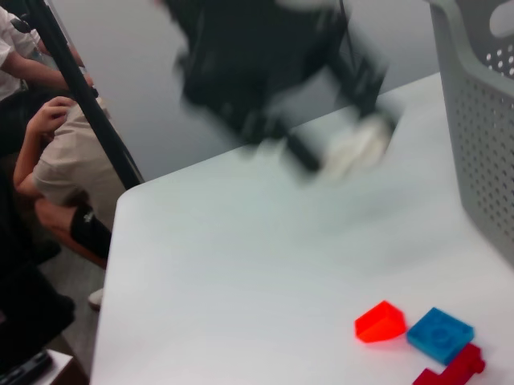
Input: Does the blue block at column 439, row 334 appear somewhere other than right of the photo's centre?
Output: No.
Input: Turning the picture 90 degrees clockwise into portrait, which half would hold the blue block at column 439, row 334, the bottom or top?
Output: Bottom.
